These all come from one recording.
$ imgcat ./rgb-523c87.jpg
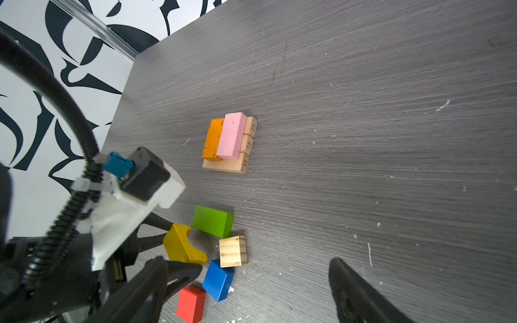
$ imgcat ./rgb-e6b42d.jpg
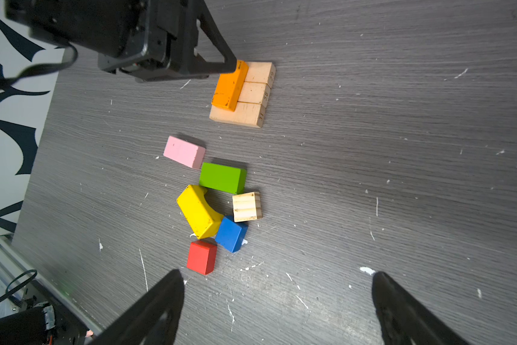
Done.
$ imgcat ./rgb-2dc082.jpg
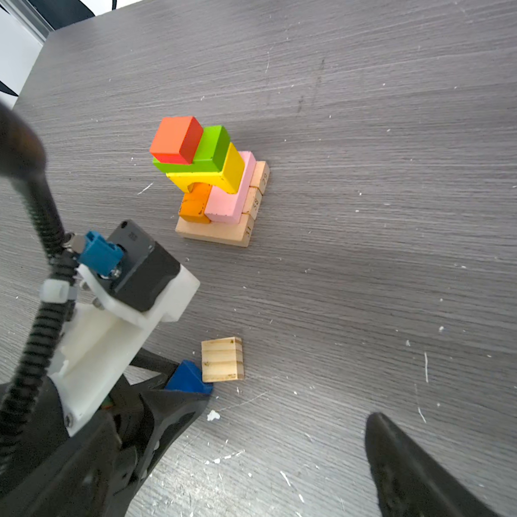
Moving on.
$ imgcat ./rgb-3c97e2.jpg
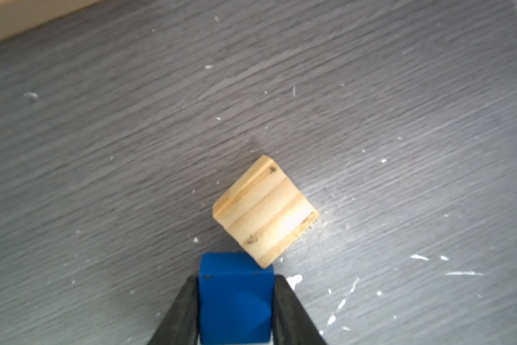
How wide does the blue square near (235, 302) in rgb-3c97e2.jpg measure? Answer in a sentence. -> I'd estimate 2.8 centimetres.
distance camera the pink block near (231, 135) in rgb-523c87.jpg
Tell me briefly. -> Roughly 24.5 centimetres from the viewpoint.
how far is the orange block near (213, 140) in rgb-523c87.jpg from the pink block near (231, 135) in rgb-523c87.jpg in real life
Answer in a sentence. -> I'd say 3.4 centimetres.
